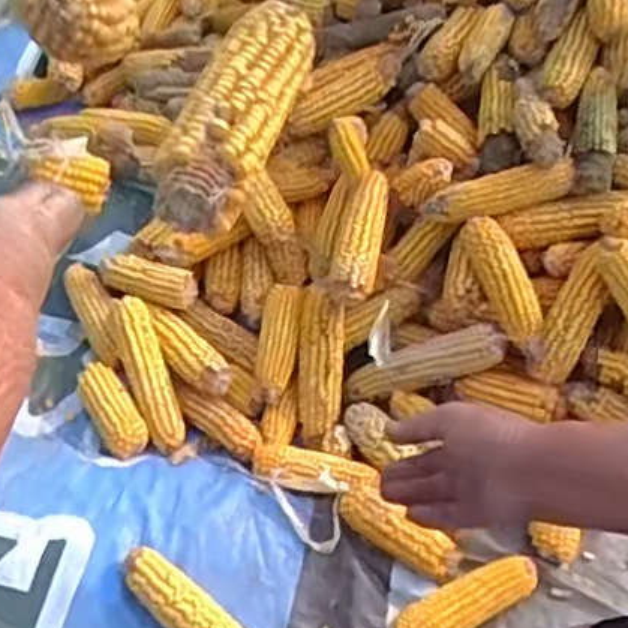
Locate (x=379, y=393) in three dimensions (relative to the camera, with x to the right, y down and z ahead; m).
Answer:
(0.079, 0.095, 1.064)

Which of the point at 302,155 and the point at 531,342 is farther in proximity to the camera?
the point at 302,155

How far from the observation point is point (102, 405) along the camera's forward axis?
1.017m

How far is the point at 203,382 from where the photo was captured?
1.021 metres

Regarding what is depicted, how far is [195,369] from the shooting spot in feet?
3.368

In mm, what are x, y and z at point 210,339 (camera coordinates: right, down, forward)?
(-128, 31, 1082)

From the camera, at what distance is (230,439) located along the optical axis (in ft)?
3.378

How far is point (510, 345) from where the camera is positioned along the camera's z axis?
0.992 meters

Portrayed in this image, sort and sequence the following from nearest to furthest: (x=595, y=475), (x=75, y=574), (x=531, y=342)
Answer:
(x=595, y=475) < (x=75, y=574) < (x=531, y=342)

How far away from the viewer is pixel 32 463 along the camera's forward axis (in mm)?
971

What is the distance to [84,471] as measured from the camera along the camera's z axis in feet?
3.164

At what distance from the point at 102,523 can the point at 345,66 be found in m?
0.650

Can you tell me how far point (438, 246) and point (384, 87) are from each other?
226 mm

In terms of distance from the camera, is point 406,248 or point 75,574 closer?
point 75,574

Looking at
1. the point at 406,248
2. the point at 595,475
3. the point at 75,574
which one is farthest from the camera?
the point at 406,248

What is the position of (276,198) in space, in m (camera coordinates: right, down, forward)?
(-0.046, -0.142, 1.071)

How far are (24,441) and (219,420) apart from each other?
8.82 inches

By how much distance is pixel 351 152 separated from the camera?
107.4 cm

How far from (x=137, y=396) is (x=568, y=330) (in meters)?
0.503

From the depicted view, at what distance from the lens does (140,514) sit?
91.5 cm

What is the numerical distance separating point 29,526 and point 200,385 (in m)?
0.244

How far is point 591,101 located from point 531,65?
10.3 cm

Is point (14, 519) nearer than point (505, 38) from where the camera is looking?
Yes
